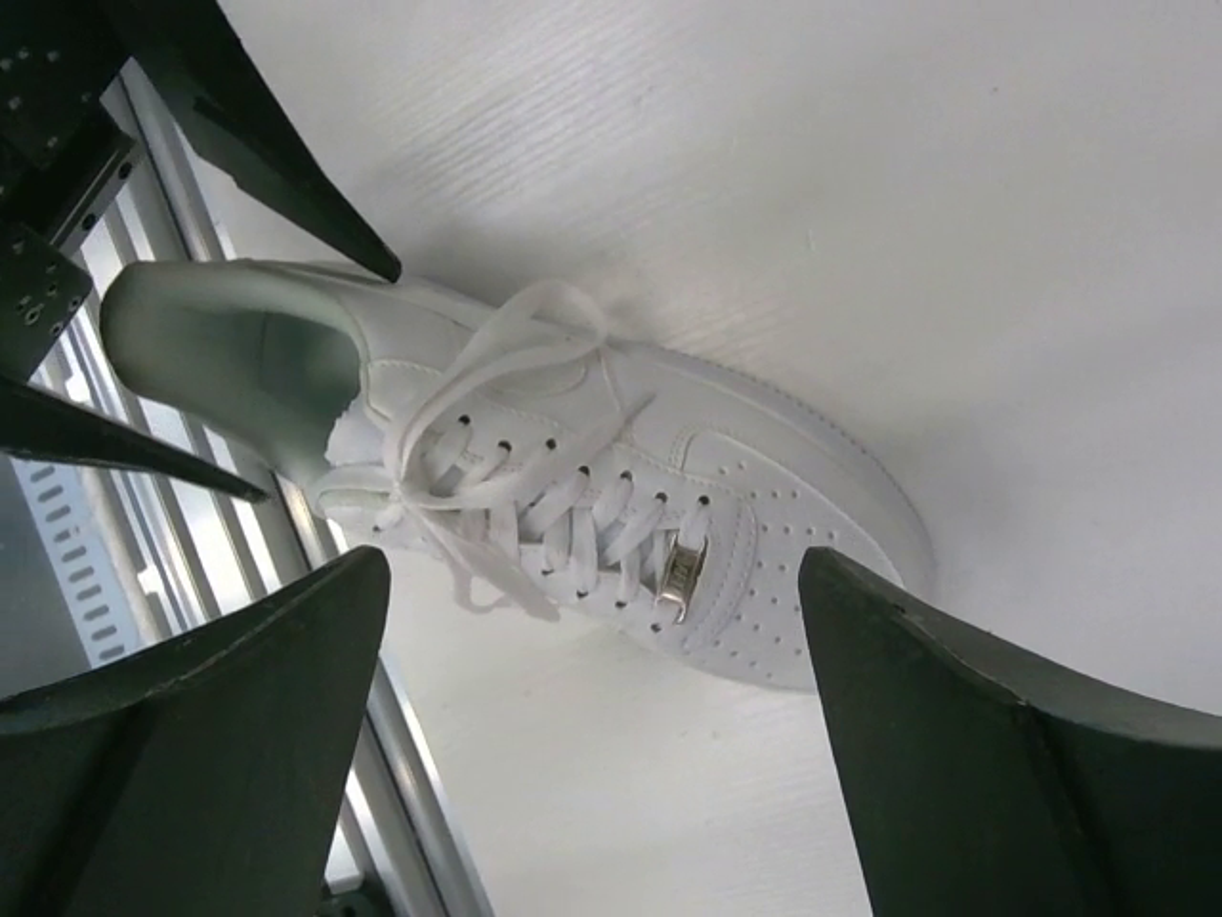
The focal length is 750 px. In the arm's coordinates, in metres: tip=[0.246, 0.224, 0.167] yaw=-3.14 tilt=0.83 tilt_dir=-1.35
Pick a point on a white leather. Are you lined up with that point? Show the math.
White leather: pixel (787, 482)
Where the gripper would land, going straight down: (657, 513)
Gap right in the picture ≈ 0.039 m
Gap up in the picture ≈ 0.009 m
Picture right, in the arm's axes = (cos(yaw), sin(yaw)) = (cos(-3.14), sin(-3.14)) = (-1.000, -0.002)
Picture up, in the arm's axes = (-sin(yaw), cos(yaw)) = (0.002, -1.000)
Move = gap right × picture right + gap up × picture up = 0.039 × (-1.000, -0.002) + 0.009 × (0.002, -1.000) = (-0.039, -0.009) m
New position = tip + move = (0.246, 0.224) + (-0.039, -0.009) = (0.207, 0.215) m
Distance to move = √((-0.039)² + (-0.009)²) = 0.040 m
Lined up (within 0.02 m)? 0.040 ≥ 0.02, so no
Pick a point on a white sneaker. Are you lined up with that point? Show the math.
White sneaker: pixel (634, 486)
Where the gripper would land, going straight down: (657, 513)
Gap right in the picture ≈ -0.007 m
Gap up in the picture ≈ 0.008 m
Picture right, in the arm's axes = (cos(yaw), sin(yaw)) = (cos(-3.14), sin(-3.14)) = (-1.000, -0.002)
Picture up, in the arm's axes = (-sin(yaw), cos(yaw)) = (0.002, -1.000)
Move = gap right × picture right + gap up × picture up = -0.007 × (-1.000, -0.002) + 0.008 × (0.002, -1.000) = (0.007, -0.008) m
New position = tip + move = (0.246, 0.224) + (0.007, -0.008) = (0.253, 0.216) m
Distance to move = √(0.007² + (-0.008)²) = 0.011 m
Lined up (within 0.02 m)? 0.011 < 0.02, so yes
